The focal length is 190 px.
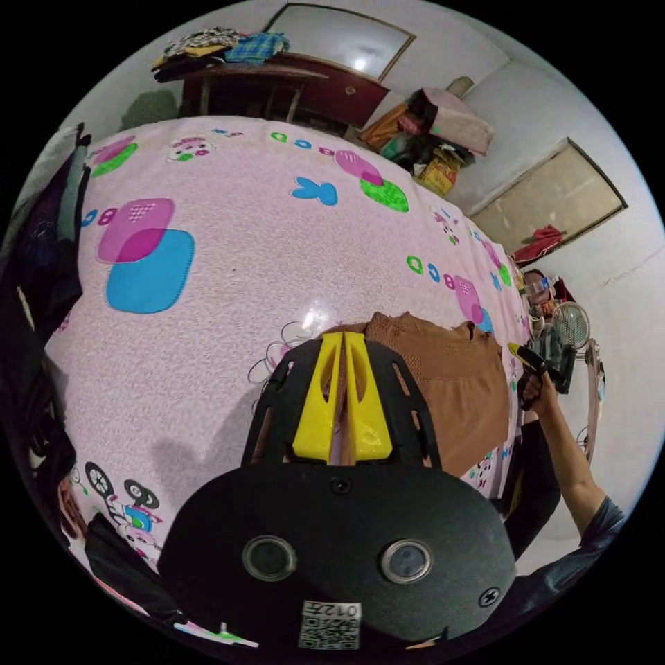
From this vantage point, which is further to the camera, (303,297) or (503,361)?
(503,361)

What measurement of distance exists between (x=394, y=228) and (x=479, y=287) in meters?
0.402

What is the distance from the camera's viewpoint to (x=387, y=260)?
0.378 metres

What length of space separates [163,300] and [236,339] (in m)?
0.123

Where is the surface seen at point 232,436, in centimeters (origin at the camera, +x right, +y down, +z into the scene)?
(-13.0, 12.6, 20.6)

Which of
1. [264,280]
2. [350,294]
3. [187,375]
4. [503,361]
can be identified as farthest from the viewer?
[503,361]

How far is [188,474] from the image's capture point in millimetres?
167

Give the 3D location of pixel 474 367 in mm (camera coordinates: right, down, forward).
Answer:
(344, 77, 407)

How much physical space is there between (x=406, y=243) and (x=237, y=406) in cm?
47.5

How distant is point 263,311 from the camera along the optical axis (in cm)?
25.6

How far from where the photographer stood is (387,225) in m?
0.409

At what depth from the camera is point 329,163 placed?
39.0 cm

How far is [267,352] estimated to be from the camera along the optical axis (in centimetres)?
24.8

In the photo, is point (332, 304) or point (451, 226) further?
point (451, 226)

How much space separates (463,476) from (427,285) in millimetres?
494

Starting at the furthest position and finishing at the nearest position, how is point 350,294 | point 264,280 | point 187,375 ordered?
point 350,294 → point 264,280 → point 187,375

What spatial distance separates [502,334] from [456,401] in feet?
1.524

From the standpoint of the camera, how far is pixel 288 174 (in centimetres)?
33.2

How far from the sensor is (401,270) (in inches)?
15.28

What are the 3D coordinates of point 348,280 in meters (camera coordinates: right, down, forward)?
(0.021, -0.095, 0.324)

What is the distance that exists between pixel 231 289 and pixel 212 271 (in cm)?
4.1

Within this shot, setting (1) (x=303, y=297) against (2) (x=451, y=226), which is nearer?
(1) (x=303, y=297)

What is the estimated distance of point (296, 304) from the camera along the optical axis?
0.278 meters
